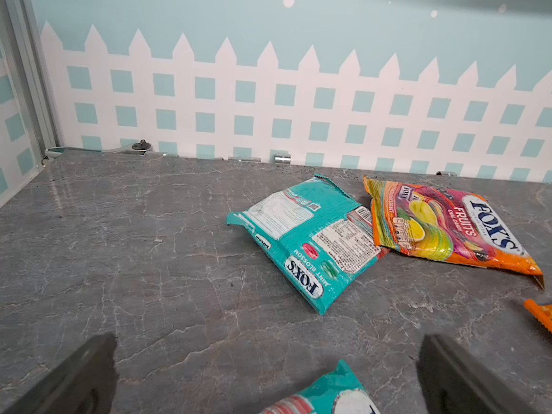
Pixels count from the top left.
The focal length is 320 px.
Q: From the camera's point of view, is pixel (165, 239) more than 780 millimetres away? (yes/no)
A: No
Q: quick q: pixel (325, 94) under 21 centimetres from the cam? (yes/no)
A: No
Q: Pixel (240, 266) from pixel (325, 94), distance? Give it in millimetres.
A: 287 millimetres
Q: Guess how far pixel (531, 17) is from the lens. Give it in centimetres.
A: 42.9 centimetres
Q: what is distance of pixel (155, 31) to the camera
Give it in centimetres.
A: 40.7 centimetres
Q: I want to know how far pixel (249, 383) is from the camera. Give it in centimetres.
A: 22.9 centimetres
